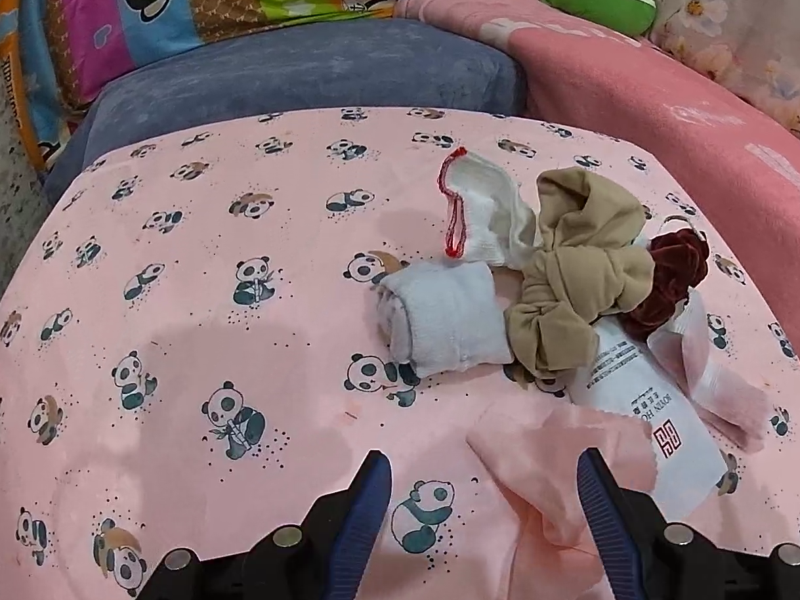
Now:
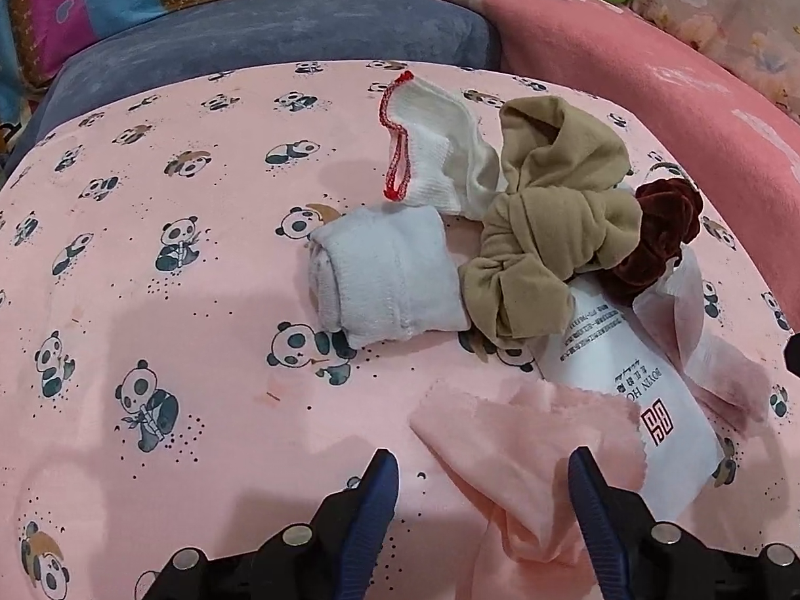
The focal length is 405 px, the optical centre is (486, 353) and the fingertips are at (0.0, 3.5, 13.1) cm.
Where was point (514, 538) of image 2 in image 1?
[546, 533]
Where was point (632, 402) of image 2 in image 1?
[646, 422]
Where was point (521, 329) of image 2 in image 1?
[555, 362]
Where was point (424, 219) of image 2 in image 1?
[477, 273]
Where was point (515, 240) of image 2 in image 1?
[551, 290]
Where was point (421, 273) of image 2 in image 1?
[475, 317]
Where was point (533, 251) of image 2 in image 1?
[565, 300]
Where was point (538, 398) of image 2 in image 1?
[567, 419]
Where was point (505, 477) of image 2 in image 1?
[538, 482]
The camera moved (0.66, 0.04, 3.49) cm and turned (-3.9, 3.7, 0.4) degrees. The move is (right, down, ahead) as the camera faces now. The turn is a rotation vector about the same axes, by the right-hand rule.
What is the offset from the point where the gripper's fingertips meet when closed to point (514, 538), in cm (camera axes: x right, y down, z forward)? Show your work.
Same point in image 1: (546, 533)
Lens distortion: small
Corrected for the turn = (546, 533) rotated by (3.9, -3.7, -0.4) degrees = (519, 499)
Disparity in y = 499 − 538 = -39 px
Pixels from centre = 499 − 353 = 146 px
Depth = (focal length × move down − pixels from centre × move ahead) ÷ disparity = (405 × 0.04 − 146 × 3.49) ÷ (-39) = (16.2 − 509.54) ÷ (-39) = -493.34 ÷ (-39) = 12.6 cm
Right of the camera ≈ 1.0 cm
Down from the camera ≈ 6.3 cm
Offset = (right, down, depth) − fingertips = (1.0, 6.3, 12.6) − (0.0, 3.5, 13.1) = (1.0, 2.8, -0.5) cm
If I closed now, would that point be between the fingertips? no
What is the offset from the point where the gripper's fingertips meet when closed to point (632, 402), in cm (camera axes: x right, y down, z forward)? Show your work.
Same point in image 1: (646, 422)
Lens distortion: too large to triangulate
Estimated depth ≈ 14.1 cm
Right of the camera ≈ 5.4 cm
Down from the camera ≈ 1.8 cm
Offset = (right, down, depth) − fingertips = (5.4, 1.8, 14.1) − (0.0, 3.5, 13.1) = (5.4, -1.7, 1.0) cm
If I closed now, would that point be between the fingertips? no
